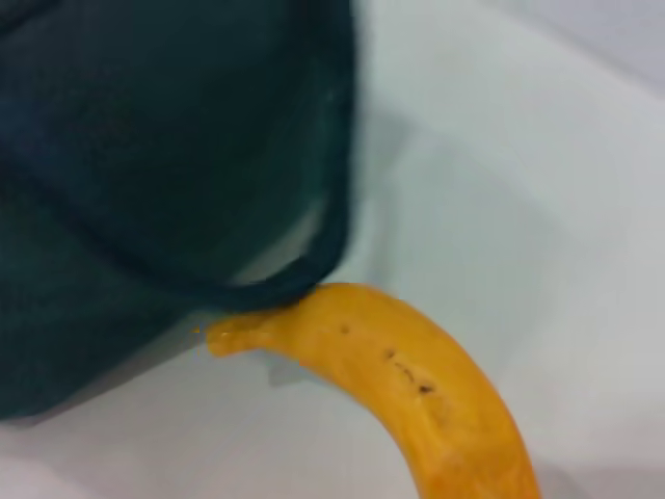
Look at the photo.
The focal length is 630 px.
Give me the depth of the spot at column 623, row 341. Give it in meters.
Depth: 0.266 meters.
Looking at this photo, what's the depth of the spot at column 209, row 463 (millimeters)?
The camera is 237 millimeters from the spot at column 209, row 463.
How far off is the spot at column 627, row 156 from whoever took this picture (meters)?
That's 0.327 meters.
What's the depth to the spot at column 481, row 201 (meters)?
The spot at column 481, row 201 sits about 0.312 meters away.
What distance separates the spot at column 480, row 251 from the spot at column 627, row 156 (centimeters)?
roughly 10.1 centimeters
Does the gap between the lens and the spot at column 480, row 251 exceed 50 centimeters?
No.
